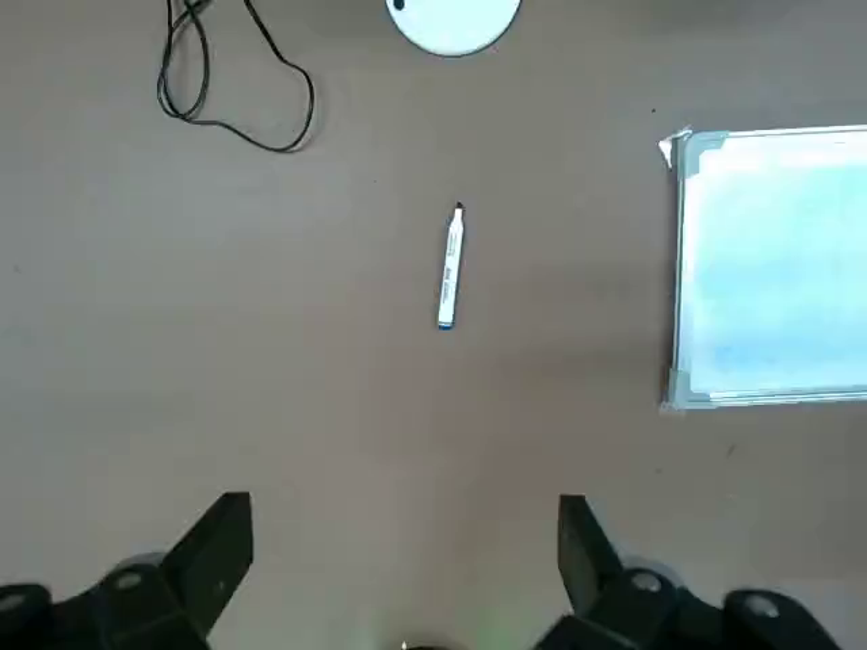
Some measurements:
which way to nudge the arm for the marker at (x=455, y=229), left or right Right
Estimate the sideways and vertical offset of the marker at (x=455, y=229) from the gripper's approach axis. 22mm to the right; 108mm up
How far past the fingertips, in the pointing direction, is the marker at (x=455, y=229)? 427mm
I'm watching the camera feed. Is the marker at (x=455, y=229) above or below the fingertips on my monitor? Above
